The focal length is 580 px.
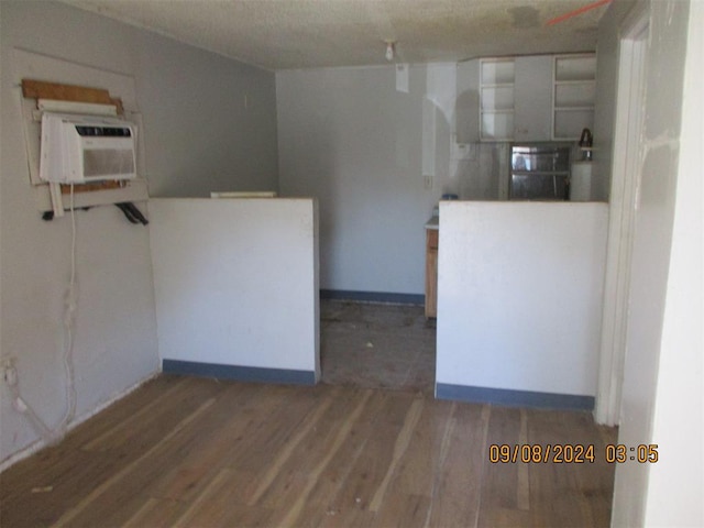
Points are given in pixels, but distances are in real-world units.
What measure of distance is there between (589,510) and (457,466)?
1.89ft

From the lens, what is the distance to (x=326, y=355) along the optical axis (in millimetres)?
4027

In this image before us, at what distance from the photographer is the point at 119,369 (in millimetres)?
3352

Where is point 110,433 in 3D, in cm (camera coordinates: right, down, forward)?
(-123, 87, 294)

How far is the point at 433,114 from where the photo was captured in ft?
16.4

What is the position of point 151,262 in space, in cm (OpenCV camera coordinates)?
(-126, -1, 361)

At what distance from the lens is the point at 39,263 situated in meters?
2.73

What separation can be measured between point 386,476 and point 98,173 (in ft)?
6.68

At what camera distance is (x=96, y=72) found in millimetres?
3047

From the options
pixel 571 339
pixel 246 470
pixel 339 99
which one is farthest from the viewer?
pixel 339 99

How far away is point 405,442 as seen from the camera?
2.83m

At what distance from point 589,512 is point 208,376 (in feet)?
7.71

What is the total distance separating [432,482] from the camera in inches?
97.9

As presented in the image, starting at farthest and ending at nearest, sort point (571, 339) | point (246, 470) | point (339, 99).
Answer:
point (339, 99) → point (571, 339) → point (246, 470)

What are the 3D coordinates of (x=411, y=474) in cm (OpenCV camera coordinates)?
(26, 93, 254)

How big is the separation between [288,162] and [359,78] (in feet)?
3.35

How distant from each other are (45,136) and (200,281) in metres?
1.25

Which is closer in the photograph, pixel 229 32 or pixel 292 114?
pixel 229 32

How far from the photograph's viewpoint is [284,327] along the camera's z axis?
351cm

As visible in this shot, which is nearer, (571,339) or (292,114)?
(571,339)

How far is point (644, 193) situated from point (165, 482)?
7.15 ft

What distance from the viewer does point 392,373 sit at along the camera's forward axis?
3.71 meters
